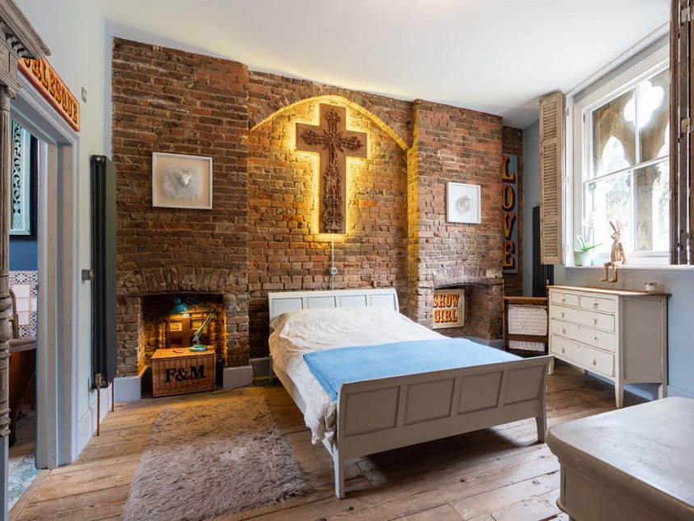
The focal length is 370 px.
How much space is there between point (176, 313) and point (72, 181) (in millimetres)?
1782

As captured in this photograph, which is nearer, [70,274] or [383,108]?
[70,274]

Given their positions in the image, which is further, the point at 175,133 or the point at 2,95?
the point at 175,133

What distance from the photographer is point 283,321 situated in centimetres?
386

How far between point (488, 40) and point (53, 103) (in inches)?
136

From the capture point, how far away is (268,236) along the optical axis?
14.1 feet

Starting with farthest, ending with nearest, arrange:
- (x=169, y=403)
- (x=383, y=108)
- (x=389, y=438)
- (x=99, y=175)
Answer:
(x=383, y=108), (x=169, y=403), (x=99, y=175), (x=389, y=438)

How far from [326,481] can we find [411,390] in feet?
2.45

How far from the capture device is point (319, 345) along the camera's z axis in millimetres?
3238

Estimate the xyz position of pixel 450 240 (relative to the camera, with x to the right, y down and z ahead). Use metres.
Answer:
(1.36, -0.26, 4.87)

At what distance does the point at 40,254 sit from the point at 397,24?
10.7 feet

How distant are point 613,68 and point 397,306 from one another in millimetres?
3447

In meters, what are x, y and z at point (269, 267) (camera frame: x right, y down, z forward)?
(-0.89, 0.08, 4.28)

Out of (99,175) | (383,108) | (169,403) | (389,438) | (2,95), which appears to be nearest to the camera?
(2,95)

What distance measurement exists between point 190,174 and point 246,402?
2.27 metres

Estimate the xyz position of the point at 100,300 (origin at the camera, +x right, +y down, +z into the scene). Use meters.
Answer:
(-1.88, 0.31, 2.88)

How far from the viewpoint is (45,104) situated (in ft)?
6.75

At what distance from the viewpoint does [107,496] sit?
2.12m

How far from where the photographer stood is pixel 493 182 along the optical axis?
5.12m

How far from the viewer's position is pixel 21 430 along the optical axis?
2.90 meters

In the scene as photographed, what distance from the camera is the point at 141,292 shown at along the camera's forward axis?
11.9ft

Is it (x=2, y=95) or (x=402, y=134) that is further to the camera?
(x=402, y=134)

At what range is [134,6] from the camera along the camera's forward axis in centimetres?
310
